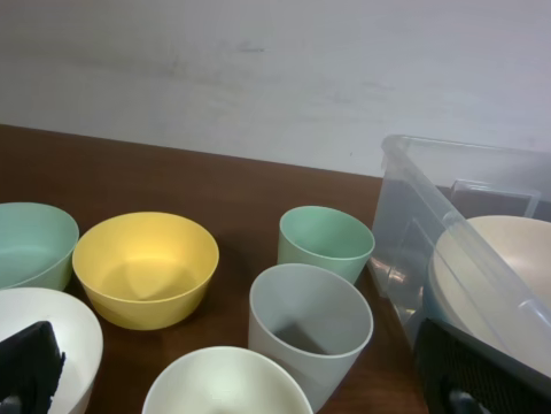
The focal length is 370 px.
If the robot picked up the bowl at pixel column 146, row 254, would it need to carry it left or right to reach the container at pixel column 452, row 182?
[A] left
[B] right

B

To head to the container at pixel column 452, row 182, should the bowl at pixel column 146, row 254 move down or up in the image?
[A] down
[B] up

B

